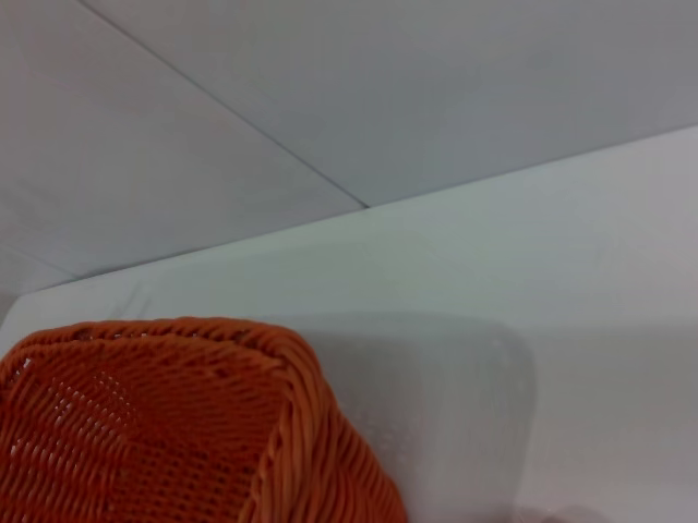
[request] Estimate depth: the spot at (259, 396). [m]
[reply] 0.262 m
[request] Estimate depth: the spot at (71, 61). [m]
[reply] 0.314 m
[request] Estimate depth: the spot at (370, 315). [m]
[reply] 0.329 m
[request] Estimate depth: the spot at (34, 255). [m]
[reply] 0.600 m
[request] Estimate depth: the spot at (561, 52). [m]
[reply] 0.237 m
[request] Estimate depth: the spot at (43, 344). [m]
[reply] 0.372 m
